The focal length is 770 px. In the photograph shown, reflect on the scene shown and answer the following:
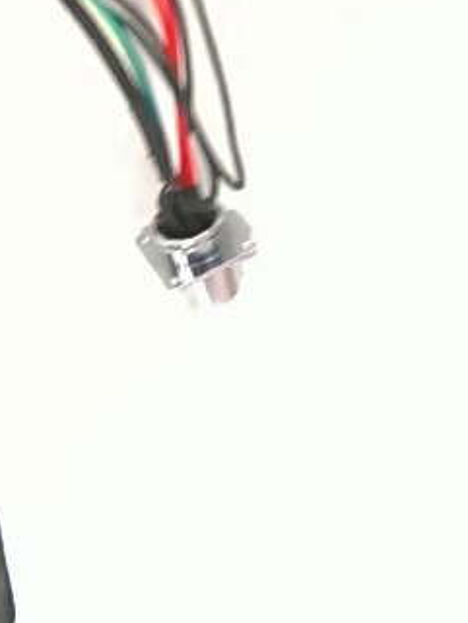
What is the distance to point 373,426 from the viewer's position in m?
0.29

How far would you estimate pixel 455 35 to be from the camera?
0.25 m

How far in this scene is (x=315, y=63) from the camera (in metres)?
0.24

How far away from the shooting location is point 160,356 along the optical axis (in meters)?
0.26

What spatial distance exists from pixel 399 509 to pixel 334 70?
0.17 meters

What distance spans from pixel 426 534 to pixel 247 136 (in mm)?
179

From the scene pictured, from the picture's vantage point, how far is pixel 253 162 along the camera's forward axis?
0.811 feet

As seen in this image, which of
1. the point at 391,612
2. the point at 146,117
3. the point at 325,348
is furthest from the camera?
the point at 391,612

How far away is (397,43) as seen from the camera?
0.24 m

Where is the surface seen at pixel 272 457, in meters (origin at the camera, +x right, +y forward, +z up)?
(0.014, 0.287, -0.052)

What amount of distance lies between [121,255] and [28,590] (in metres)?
0.12

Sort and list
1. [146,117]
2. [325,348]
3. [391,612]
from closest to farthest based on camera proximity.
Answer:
1. [146,117]
2. [325,348]
3. [391,612]

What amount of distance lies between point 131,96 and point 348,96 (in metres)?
0.07

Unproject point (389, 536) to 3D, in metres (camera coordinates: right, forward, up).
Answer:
(0.062, 0.314, -0.087)

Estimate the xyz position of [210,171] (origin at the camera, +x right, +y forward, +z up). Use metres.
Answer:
(-0.007, 0.241, 0.045)

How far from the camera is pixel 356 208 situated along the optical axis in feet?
0.86

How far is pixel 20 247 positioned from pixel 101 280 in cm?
2.7

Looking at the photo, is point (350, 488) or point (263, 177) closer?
point (263, 177)

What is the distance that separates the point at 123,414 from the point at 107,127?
9.7cm

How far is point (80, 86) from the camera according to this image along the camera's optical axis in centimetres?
22.5

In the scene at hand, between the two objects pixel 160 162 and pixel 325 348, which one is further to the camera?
pixel 325 348

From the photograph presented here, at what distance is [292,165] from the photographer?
0.823 feet

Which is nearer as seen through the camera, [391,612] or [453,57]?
[453,57]
